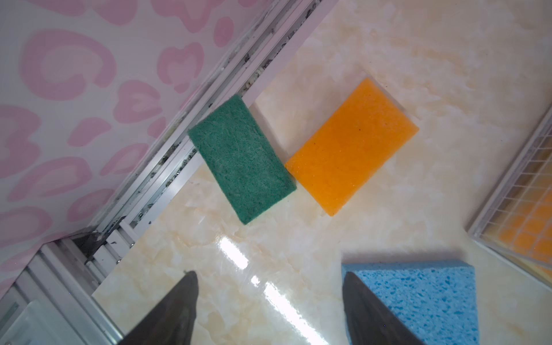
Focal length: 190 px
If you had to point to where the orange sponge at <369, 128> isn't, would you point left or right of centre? left
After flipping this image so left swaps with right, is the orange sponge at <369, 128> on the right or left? left
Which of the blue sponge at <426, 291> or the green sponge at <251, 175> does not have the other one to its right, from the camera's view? the blue sponge
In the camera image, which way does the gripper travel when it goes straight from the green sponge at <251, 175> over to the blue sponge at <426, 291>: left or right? right
